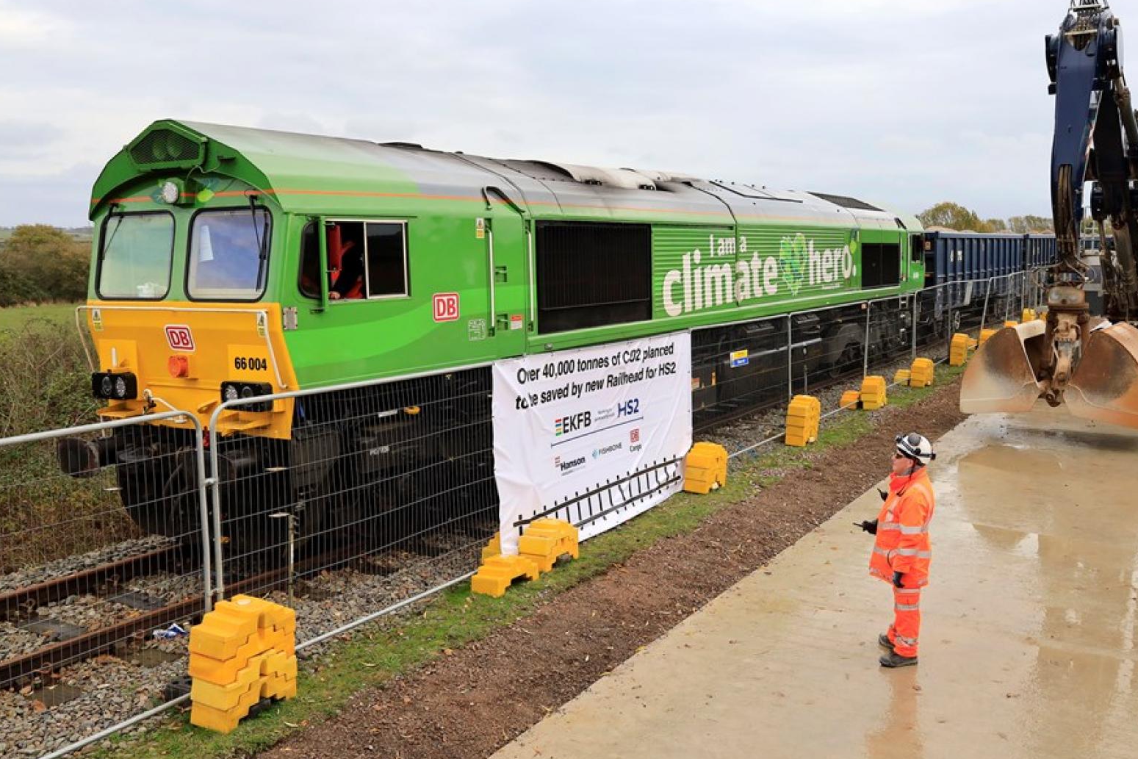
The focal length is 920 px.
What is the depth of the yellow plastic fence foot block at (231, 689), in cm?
455.1
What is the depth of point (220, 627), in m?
4.621
